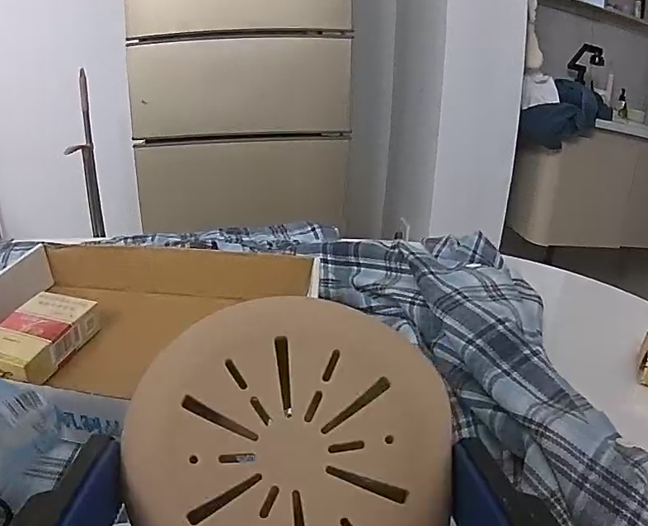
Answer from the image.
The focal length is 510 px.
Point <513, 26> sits four feet from the camera.
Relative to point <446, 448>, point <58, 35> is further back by four feet.
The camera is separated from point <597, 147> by four feet.
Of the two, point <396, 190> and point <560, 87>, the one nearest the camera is point <560, 87>.
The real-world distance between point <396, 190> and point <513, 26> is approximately two feet.
